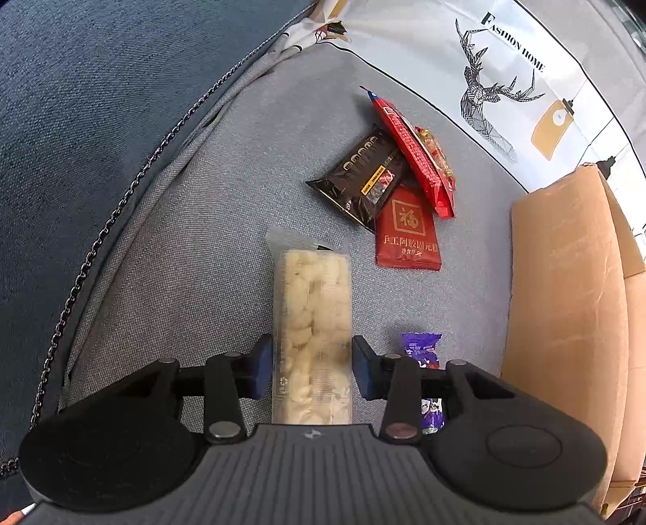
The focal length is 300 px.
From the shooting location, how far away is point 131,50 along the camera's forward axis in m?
0.071

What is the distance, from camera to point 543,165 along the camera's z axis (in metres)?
0.385

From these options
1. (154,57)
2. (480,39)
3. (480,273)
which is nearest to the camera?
(154,57)

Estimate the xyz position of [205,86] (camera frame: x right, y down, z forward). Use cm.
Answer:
(-7.0, -11.8, 15.7)

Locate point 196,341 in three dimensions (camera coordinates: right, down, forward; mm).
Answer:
(-65, 39, 154)

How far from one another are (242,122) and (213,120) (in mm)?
23

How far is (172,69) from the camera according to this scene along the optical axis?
10.6cm

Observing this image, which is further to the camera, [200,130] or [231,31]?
[200,130]

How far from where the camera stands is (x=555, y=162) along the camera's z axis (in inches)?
15.21

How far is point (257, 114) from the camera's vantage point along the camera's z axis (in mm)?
216

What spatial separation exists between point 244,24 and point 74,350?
0.223 m

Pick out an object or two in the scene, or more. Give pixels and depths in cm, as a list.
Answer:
- long red packet (412,154): 22.8 cm
- dark brown wrapped bar (359,182): 20.5 cm
- white deer-print cloth (485,81): 34.1 cm

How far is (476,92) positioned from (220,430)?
1.677 ft

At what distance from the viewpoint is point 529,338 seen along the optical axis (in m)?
0.221

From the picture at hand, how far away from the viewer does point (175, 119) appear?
0.144 meters

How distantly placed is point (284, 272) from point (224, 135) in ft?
0.395

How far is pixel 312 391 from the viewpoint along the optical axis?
136 mm

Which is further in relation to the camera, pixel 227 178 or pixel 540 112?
pixel 540 112
